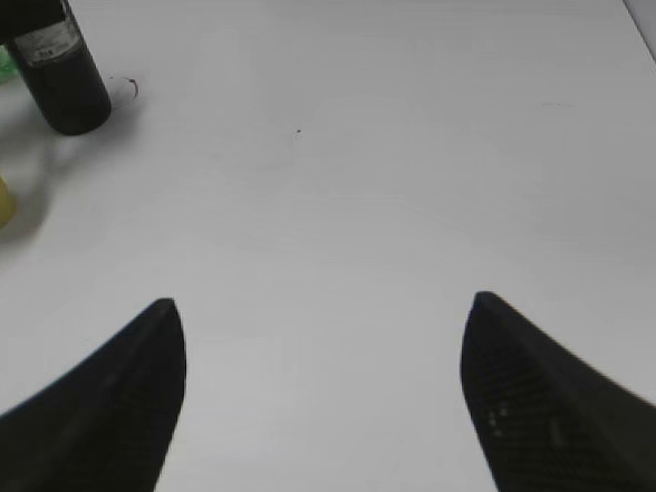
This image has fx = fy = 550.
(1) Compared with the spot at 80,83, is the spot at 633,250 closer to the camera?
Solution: Yes.
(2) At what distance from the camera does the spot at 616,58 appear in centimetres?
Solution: 52.6 centimetres.
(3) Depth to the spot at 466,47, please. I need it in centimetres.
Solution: 54.6 centimetres.
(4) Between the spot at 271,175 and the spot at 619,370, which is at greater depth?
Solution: The spot at 271,175.
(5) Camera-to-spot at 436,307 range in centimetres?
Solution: 37.5 centimetres.
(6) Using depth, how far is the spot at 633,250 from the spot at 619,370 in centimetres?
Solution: 9.8 centimetres.
